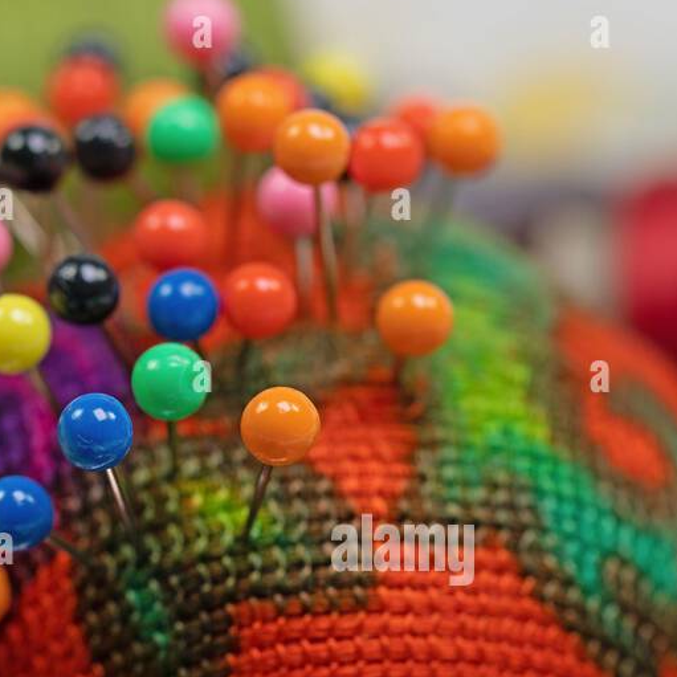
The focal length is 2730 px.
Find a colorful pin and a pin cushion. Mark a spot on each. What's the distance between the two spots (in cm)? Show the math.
Colorful pin: pixel (315, 167), depth ≈ 16.4 cm
Pin cushion: pixel (374, 631), depth ≈ 16.3 cm
Difference in the image plane ≈ 2.8 cm
Depth difference = 16.4 − 16.3 = 0.1 cm
Total distance = √(difference in the image plane² + depth difference²) = √(2.8² + 0.1²) = 2.8 cm
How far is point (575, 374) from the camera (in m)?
0.179
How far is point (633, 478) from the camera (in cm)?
17.4
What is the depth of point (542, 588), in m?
0.166
